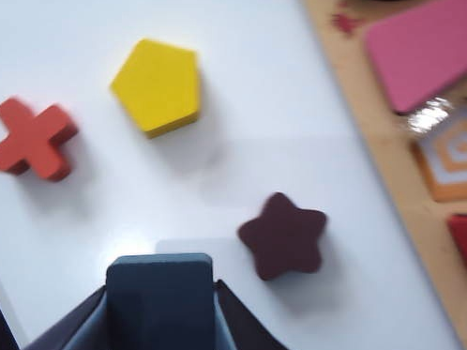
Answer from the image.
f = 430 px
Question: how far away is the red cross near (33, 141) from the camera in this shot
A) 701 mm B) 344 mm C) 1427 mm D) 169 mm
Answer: D

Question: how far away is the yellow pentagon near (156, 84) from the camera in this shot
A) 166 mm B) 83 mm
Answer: A

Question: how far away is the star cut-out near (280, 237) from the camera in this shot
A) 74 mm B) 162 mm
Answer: B

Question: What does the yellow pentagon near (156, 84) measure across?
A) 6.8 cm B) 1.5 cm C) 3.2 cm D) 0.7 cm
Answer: C

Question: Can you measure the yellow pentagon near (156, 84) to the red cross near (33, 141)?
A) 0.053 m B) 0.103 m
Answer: A

